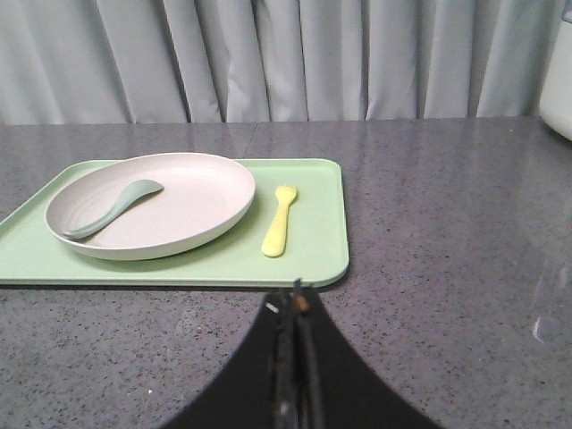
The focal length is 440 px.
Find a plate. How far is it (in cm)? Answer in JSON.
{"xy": [207, 194], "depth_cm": 53.7}
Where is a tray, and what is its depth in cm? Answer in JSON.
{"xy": [231, 261], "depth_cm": 42.1}
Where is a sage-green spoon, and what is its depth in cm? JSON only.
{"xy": [139, 188], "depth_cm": 52.9}
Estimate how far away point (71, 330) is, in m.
0.35
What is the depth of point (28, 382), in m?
0.31
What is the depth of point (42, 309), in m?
0.38
